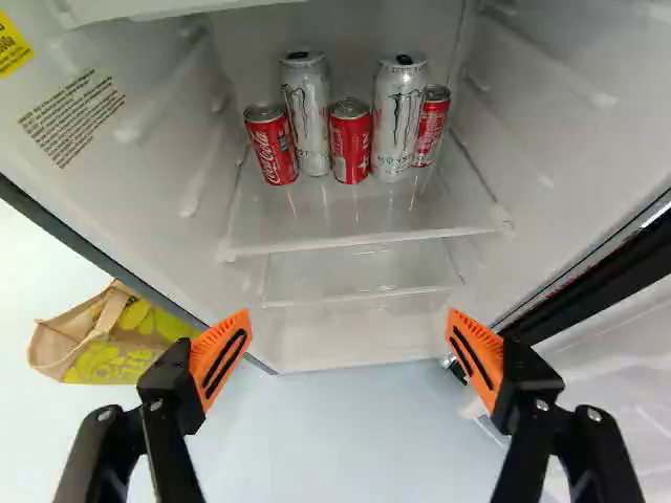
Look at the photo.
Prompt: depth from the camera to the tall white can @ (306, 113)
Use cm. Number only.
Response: 32.6

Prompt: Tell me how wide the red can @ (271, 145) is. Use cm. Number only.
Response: 4.7

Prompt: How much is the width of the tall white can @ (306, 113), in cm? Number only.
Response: 5.3

